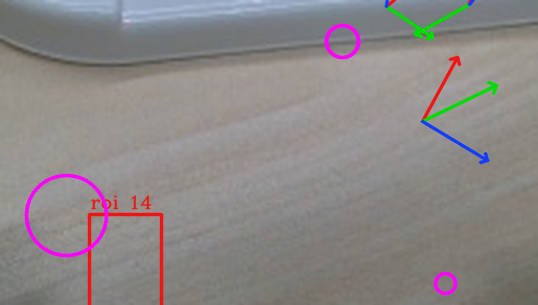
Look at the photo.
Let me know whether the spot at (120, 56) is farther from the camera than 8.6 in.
No
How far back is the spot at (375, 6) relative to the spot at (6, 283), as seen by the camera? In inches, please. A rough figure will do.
1 in
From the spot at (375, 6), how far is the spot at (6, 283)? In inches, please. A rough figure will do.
3 in
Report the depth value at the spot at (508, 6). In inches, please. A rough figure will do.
5 in
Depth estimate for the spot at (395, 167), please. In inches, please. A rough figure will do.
4 in
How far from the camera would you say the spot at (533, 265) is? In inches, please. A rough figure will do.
4 in
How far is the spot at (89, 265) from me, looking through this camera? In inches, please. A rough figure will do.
4 in
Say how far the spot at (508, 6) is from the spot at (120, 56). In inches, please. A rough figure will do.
3 in
